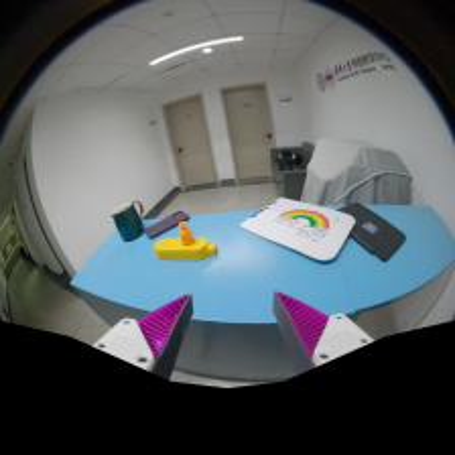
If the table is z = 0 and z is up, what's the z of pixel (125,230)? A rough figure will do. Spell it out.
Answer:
forty-eight millimetres
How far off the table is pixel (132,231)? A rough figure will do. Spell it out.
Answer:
thirty-one millimetres
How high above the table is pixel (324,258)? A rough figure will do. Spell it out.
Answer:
sixteen millimetres
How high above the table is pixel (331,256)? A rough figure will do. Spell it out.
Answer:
sixteen millimetres
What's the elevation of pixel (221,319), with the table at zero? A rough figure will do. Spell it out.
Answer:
zero millimetres
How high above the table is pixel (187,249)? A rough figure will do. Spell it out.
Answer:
thirty-one millimetres
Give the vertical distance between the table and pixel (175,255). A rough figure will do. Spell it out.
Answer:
sixteen millimetres
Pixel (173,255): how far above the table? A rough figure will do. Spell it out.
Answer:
sixteen millimetres
